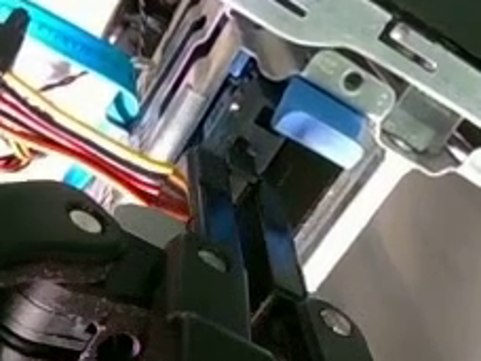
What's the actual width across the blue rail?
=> Around 1.0 cm
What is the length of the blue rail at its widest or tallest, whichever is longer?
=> Around 1.6 cm
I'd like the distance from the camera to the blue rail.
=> Around 14.7 cm
